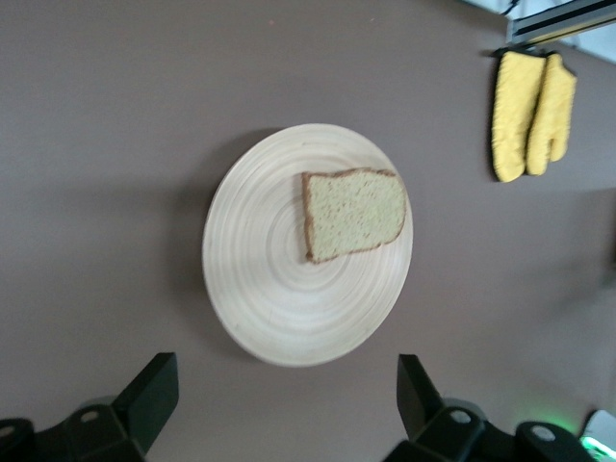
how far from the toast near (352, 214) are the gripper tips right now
34 cm
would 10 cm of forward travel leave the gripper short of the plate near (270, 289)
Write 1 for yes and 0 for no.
1
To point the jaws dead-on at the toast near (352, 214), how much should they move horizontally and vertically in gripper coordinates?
6 cm to the right, then 6 cm up
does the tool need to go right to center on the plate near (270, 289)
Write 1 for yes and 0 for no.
0
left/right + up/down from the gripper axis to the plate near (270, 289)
4 cm to the left, then 3 cm down
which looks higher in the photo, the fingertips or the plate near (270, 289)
the plate near (270, 289)
